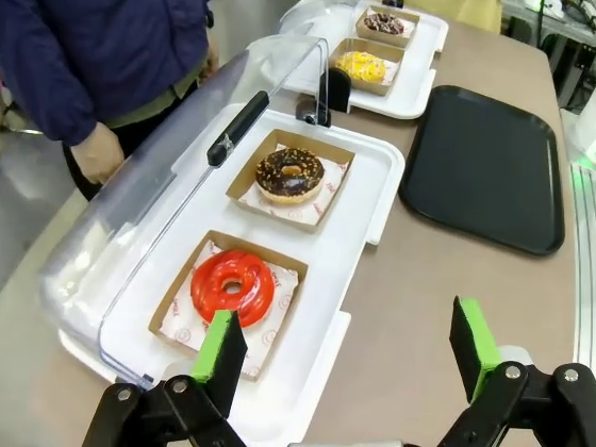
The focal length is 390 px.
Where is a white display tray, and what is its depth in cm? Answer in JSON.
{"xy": [406, 100], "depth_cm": 67.7}
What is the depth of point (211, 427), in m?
0.080
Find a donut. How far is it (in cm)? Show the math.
Position in the image: (290, 175)
Endpoints: (255, 176), (323, 176)
Span in the image = 323 - 255 = 68 px
Physical span ≈ 8.9 cm
Depth = focal length * physical span / span in the image = 390 * 8.9 / 68 = 51.0 cm
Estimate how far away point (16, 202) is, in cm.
156.3
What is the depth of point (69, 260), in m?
0.251
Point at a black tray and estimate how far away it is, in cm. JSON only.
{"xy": [481, 176], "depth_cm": 57.4}
